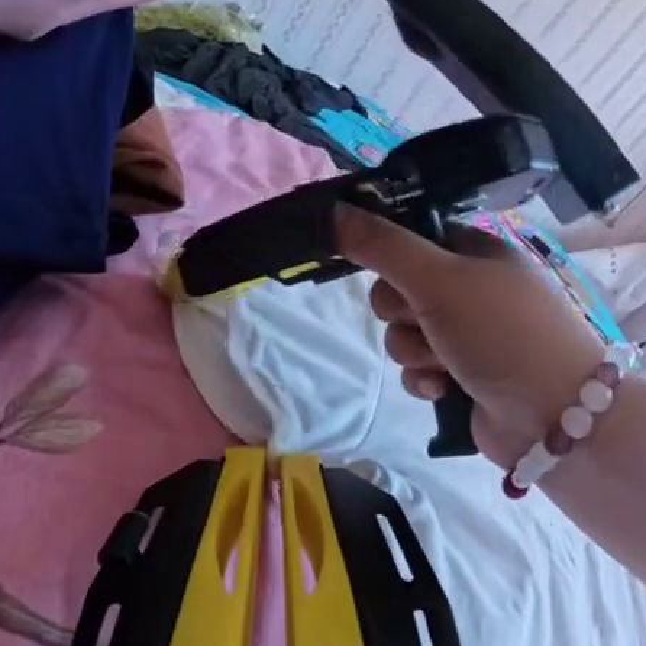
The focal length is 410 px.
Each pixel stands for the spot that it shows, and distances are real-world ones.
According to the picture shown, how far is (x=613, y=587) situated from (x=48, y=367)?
501 millimetres

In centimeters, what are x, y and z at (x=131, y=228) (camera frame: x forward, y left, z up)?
(23.6, 11.4, 6.3)

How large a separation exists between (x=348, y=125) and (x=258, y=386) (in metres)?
0.993

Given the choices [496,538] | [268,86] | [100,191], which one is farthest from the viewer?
[268,86]

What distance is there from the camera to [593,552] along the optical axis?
1.016ft

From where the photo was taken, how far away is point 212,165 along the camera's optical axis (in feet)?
1.247

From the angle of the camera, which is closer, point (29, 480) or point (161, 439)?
point (29, 480)

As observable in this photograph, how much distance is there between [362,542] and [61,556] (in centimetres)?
10.7

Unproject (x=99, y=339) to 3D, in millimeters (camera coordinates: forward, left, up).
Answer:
(187, 111, -3)

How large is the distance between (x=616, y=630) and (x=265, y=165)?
60.2 centimetres

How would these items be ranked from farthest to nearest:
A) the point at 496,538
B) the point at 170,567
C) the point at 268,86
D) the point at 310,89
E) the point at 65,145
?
the point at 310,89 → the point at 268,86 → the point at 496,538 → the point at 65,145 → the point at 170,567

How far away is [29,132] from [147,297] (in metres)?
0.117

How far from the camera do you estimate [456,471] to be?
25.9cm

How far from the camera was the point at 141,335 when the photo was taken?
0.202m

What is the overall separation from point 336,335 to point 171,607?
0.729 ft

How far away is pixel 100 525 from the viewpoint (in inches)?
4.77

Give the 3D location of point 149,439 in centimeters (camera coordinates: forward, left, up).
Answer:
(15.9, 7.4, -4.7)

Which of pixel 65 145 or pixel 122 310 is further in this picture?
pixel 122 310

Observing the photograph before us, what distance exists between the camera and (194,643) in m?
0.052

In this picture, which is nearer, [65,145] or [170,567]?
[170,567]

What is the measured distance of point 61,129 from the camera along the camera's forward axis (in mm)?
143

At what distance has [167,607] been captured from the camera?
5.8 cm

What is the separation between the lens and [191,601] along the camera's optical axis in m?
0.060
